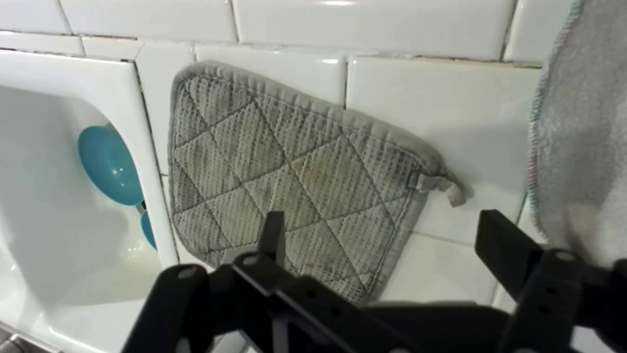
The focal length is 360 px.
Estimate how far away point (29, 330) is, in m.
0.635
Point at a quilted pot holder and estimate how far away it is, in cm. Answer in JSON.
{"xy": [294, 176], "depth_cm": 25.2}
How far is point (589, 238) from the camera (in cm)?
18.7
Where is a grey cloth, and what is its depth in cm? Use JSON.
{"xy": [582, 112], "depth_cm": 16.9}
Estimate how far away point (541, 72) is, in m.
0.176
